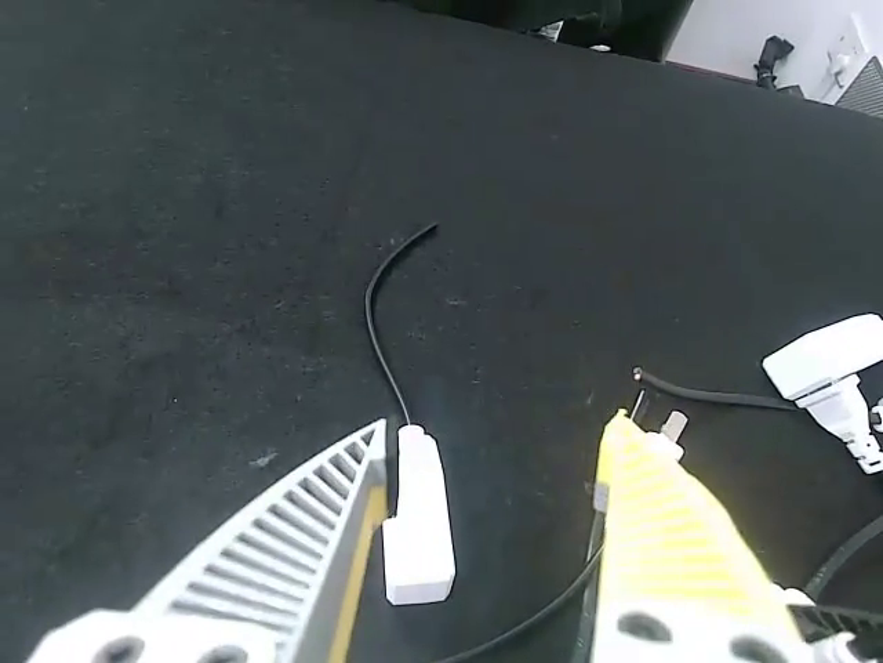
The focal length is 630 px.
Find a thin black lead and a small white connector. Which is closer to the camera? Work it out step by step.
Thin black lead: pixel (370, 311), depth ≈ 26.1 cm
Small white connector: pixel (418, 518), depth ≈ 19.2 cm
Compare the depths: 19.2 < 26.1
Closer to the camera: small white connector
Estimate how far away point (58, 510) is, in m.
0.205
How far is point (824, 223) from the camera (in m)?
0.338
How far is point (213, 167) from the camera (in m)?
0.298
